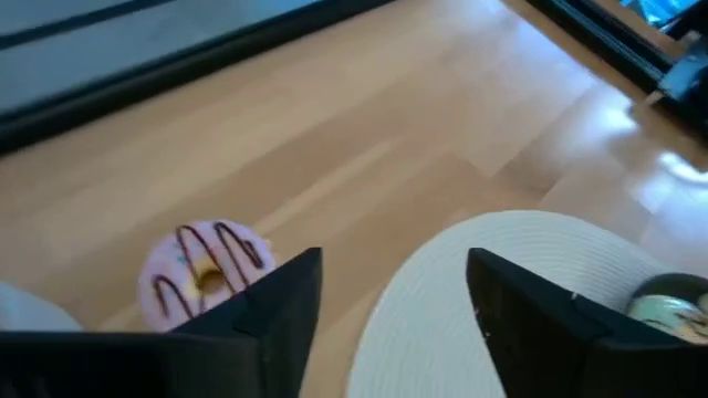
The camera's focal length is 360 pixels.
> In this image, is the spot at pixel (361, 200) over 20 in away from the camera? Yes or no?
no
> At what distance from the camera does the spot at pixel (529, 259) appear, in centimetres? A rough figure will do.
31
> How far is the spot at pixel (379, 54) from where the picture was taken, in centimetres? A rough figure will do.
40
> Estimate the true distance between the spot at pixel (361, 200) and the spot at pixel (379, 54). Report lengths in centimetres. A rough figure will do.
19
